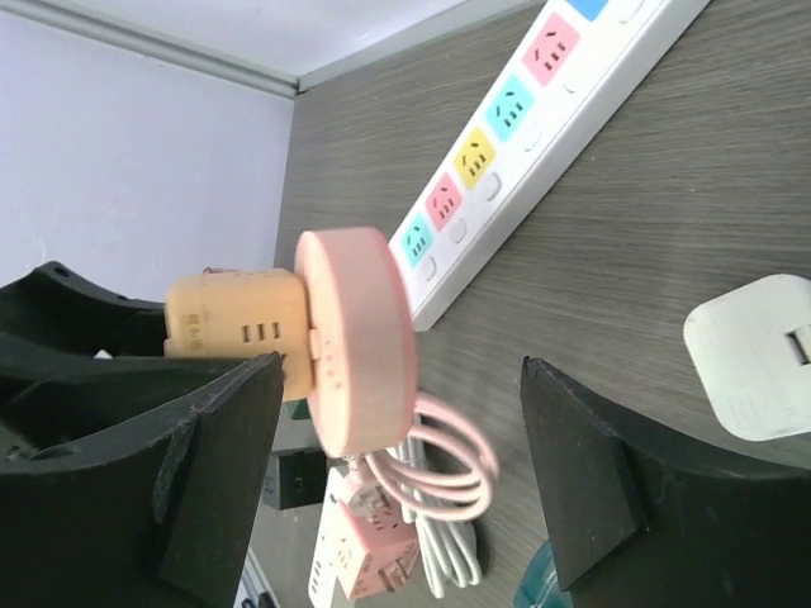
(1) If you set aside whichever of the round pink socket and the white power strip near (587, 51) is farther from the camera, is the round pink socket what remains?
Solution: yes
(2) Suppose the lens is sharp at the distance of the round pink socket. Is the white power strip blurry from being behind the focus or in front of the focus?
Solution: behind the focus
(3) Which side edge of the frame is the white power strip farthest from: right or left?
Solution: left
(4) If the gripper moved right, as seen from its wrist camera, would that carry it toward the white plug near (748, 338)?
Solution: yes
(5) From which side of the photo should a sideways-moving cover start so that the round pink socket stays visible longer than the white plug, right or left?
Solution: right
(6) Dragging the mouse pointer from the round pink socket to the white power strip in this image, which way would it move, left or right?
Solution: right
